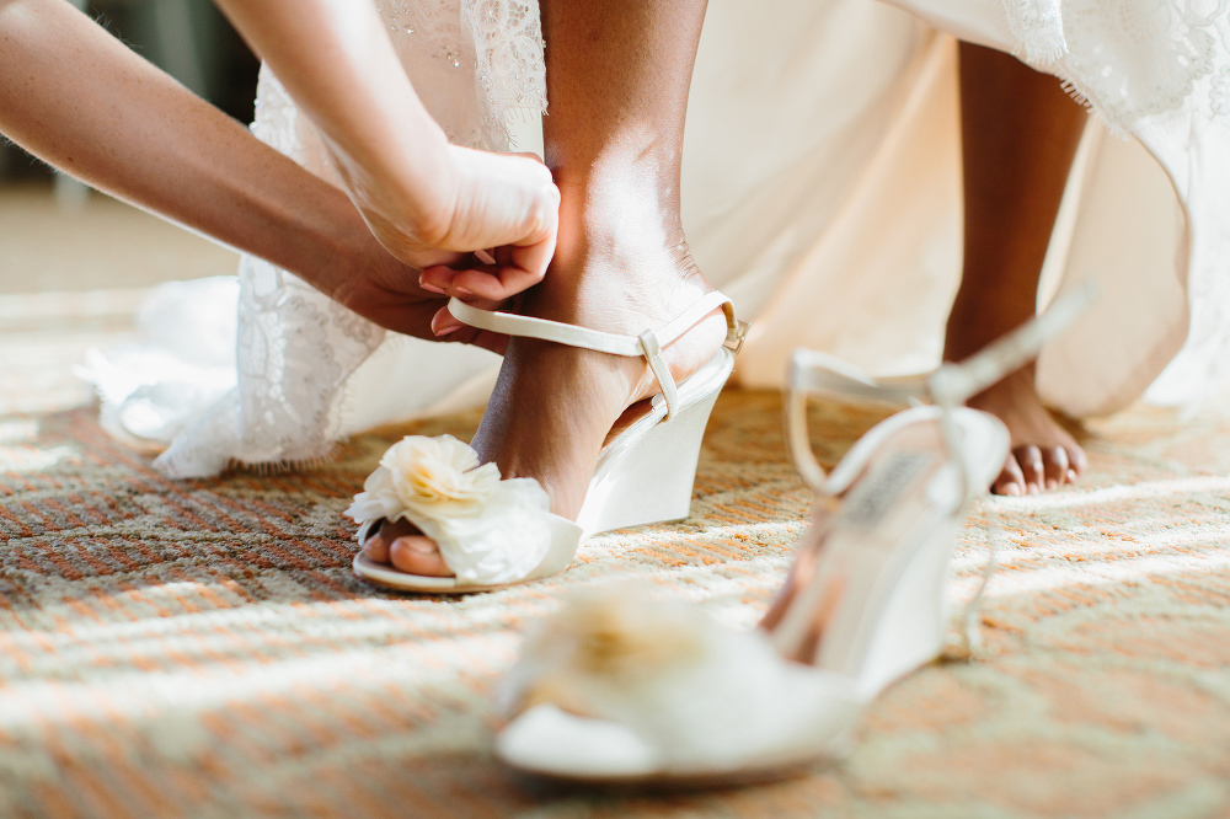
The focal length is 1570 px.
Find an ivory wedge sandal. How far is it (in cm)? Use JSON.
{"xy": [816, 625], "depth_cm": 67.6}
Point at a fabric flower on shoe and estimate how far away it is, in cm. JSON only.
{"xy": [458, 507], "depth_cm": 80.0}
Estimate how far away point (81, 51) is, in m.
0.926
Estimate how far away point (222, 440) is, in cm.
105.5
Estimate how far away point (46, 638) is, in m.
0.754
